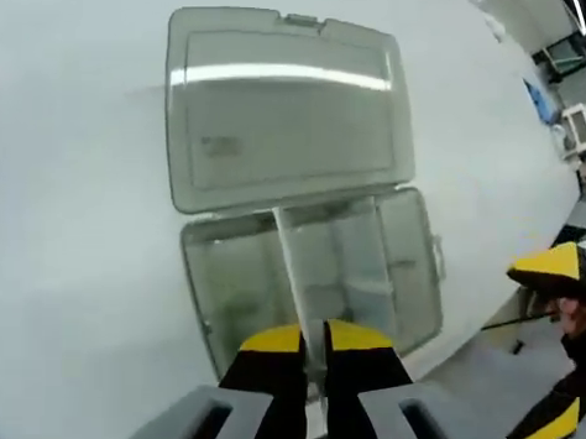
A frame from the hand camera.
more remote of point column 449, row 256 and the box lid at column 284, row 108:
point column 449, row 256
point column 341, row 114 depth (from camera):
16.2 centimeters
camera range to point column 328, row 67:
15.2 centimeters
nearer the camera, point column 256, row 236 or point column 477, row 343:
point column 256, row 236
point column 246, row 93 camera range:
13.7 centimeters
